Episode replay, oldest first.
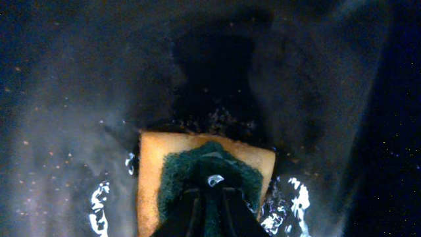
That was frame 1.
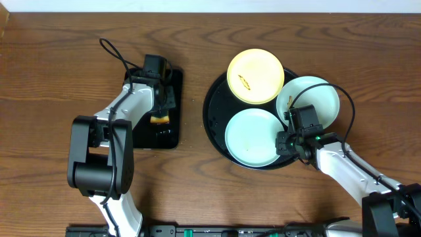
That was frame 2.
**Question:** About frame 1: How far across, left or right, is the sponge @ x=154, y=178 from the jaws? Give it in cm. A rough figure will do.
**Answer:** My estimate is 2 centimetres to the left.

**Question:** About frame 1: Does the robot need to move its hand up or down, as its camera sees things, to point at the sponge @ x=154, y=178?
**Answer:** It's up.

